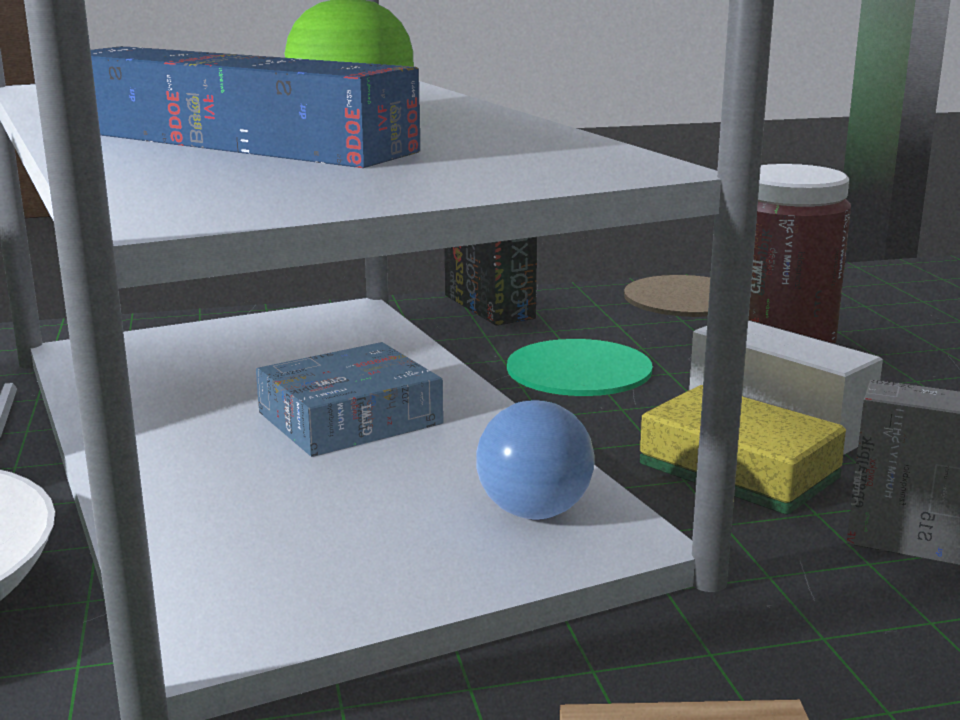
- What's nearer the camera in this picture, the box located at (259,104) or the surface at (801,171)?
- the box located at (259,104)
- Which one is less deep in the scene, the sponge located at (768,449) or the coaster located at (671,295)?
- the sponge
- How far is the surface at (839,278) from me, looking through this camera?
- approximately 80.2 cm
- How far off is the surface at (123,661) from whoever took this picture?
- approximately 41.8 cm
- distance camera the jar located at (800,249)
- approximately 78.0 cm
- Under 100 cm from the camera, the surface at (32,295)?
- yes
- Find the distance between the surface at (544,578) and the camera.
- approximately 51.6 cm
